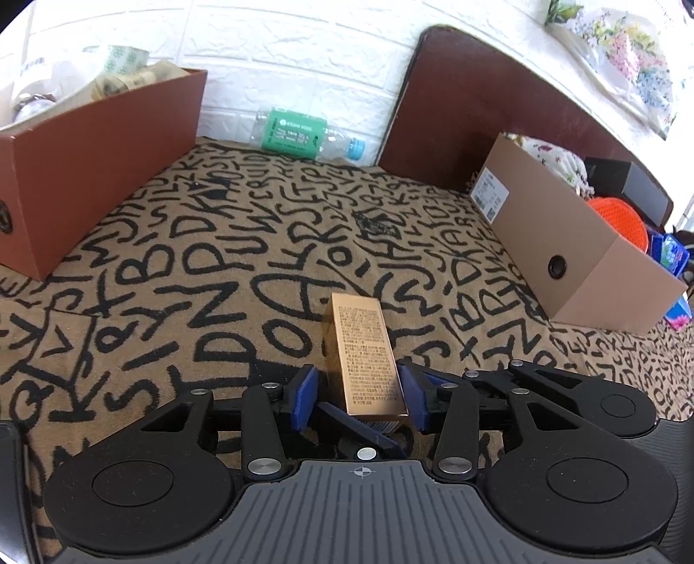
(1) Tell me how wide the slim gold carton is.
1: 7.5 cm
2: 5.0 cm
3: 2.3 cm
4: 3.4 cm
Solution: 4
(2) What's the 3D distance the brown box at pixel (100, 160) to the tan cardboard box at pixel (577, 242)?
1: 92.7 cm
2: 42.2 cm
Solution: 2
